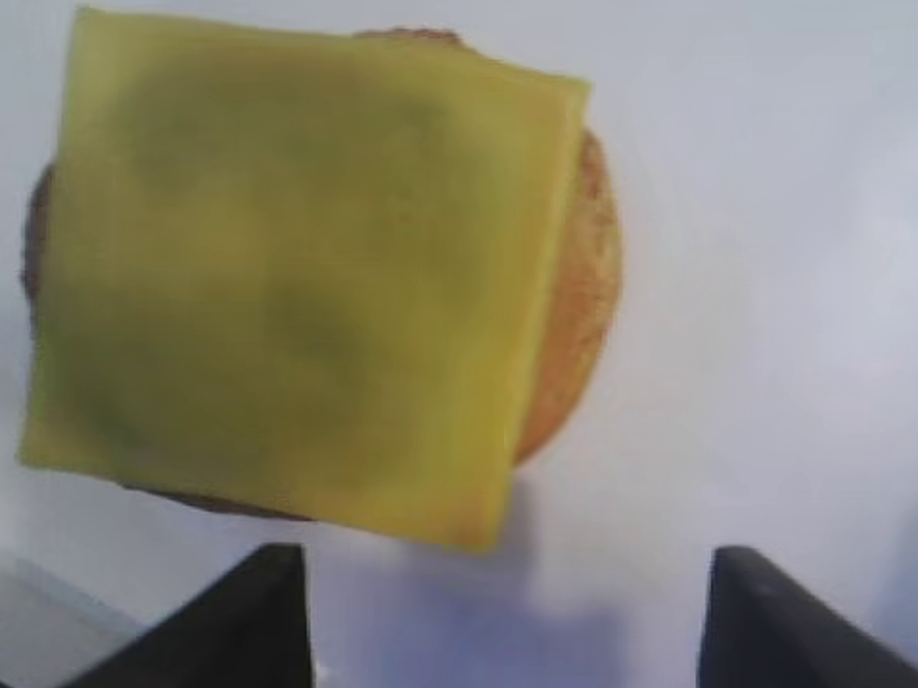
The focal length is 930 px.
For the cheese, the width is 90 mm.
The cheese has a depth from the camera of 161 mm.
